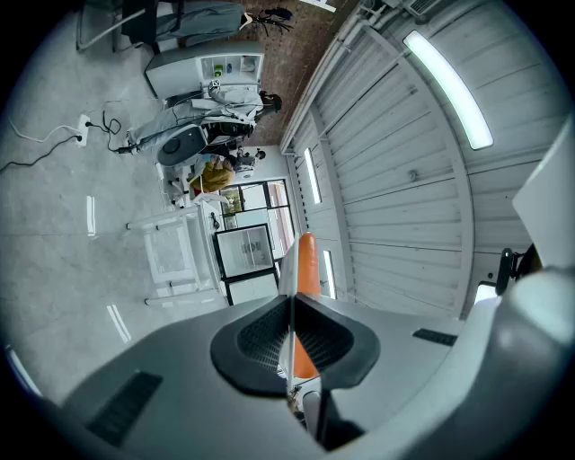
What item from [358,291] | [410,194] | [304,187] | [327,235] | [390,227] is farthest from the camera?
[304,187]

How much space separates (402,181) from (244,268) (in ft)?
6.778

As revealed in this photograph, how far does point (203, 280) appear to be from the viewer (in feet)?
3.525

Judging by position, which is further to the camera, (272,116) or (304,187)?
(304,187)

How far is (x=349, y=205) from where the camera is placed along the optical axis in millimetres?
2365

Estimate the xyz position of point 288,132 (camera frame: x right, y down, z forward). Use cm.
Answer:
(-1.8, -267.2, 329.8)

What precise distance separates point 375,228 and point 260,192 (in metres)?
3.543

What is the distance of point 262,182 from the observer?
431.8 cm

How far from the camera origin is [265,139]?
12.296 ft

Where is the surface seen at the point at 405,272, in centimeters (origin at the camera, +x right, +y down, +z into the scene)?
(159.7, 60.7, 148.1)

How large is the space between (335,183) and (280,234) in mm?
2600

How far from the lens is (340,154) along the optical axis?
2275mm

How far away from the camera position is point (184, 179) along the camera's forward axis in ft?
6.918

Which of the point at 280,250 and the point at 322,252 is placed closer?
the point at 322,252

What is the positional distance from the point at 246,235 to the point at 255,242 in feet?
0.363

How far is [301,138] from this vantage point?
11.293ft

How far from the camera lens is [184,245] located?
129.3 centimetres
